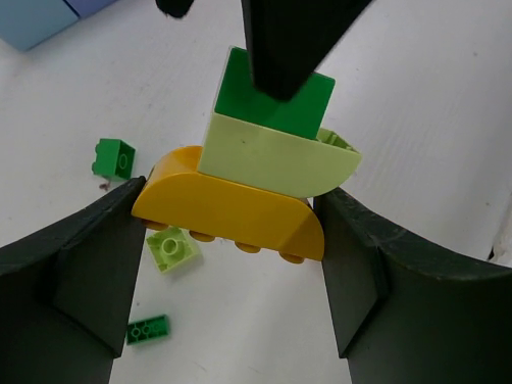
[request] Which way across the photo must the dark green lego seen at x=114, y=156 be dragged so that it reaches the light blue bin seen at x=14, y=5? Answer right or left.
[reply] left
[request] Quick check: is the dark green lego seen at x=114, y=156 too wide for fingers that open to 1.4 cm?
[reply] yep
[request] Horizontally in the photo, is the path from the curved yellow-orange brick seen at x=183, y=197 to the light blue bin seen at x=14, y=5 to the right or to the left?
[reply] left
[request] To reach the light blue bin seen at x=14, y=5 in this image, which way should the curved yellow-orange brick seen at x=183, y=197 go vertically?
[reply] up
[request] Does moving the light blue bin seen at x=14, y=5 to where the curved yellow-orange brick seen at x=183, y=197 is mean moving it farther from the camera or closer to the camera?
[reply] closer
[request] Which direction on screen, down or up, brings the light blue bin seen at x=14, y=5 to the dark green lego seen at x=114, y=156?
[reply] down
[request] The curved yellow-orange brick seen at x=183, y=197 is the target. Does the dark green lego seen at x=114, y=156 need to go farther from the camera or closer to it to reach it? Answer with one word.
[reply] closer
